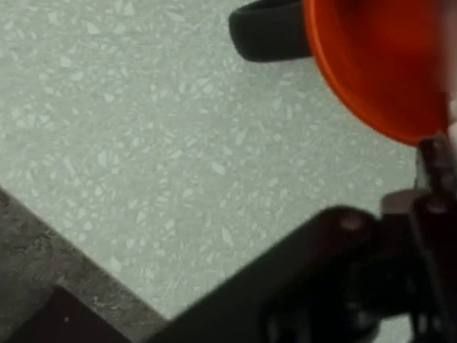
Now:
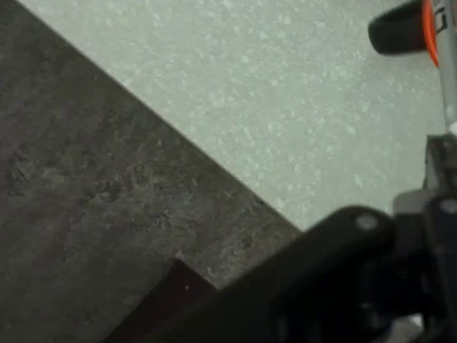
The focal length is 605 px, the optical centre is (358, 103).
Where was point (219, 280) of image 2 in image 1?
[107, 310]
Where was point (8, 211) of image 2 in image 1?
out of view
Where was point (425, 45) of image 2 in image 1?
[314, 57]
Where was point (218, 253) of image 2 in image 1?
[107, 280]
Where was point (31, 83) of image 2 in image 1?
out of view
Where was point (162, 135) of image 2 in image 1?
hidden
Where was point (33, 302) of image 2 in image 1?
out of view
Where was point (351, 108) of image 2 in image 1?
[221, 140]
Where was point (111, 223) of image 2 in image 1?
out of view
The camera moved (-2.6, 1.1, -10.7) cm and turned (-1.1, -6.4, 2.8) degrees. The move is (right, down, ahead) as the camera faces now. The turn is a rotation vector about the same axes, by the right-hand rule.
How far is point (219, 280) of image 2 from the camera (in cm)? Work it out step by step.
Same point in image 1: (107, 310)
Lens distortion: small
Without the rotation = (107, 310) rotated by (1.1, 6.4, -2.8) degrees = (194, 299)
Shift in x = 194 − 219 = -25 px
Pixels from centre = 194 − 358 = -164 px
Depth = (focal length × move right − pixels from centre × move ahead) / shift = (605 × (-2.6) − (-164) × (-10.7)) / (-25) = (-1573 − 1754.8) / (-25) = -3327.8 / (-25) = 133.1 cm
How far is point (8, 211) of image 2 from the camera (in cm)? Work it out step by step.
Same point in image 1: out of view, so can't triangulate
Estimated depth ≈ 133.6 cm
